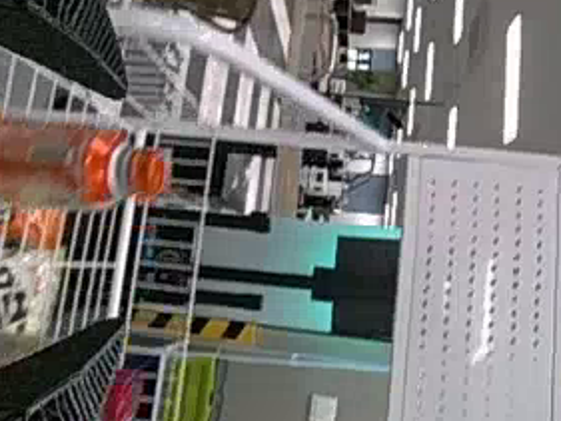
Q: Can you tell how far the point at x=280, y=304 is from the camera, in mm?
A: 2110 mm.
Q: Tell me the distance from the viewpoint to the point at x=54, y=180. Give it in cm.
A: 30.3 cm.
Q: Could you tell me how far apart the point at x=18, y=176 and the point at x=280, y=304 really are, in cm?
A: 187.5 cm.
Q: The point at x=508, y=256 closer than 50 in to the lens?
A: Yep.
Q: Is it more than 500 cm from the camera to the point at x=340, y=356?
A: Nope.
